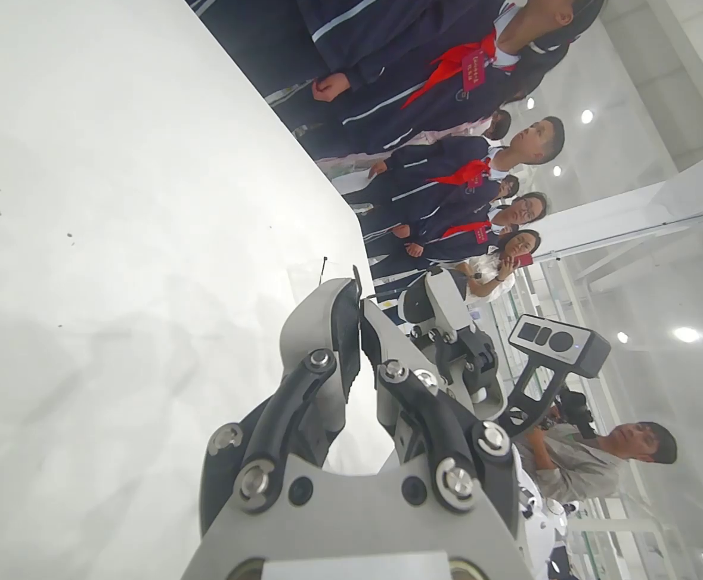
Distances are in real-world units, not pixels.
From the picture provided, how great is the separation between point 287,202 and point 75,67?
9.95 inches

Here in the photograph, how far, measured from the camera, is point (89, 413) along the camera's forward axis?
13.6 centimetres

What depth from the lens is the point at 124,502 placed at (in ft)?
0.471

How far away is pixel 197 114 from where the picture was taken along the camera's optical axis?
0.249m

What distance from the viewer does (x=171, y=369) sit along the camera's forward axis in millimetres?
181

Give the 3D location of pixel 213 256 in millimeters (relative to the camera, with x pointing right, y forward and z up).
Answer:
(-125, 236, 31)

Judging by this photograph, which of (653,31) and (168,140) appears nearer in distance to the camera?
(168,140)

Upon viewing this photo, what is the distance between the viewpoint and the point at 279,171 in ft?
1.285

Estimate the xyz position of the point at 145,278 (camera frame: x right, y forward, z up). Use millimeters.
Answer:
(-137, 175, 9)

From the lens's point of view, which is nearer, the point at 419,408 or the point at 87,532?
the point at 419,408

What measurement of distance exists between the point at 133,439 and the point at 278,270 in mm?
216

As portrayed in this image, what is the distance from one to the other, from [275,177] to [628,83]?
12.025ft

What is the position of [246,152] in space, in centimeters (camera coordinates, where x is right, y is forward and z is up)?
(-12.8, 31.6, 16.9)

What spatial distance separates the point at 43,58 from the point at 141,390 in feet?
0.636

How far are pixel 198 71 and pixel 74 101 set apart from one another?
157 millimetres

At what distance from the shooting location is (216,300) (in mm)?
229

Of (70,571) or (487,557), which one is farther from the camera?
(70,571)

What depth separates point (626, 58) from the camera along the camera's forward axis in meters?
2.324

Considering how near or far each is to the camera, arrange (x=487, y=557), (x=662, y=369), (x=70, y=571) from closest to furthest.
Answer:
(x=487, y=557)
(x=70, y=571)
(x=662, y=369)

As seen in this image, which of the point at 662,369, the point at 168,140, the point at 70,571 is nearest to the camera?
the point at 70,571

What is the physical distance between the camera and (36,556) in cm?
11.1

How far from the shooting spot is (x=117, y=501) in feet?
0.462

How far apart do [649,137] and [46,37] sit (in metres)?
3.706
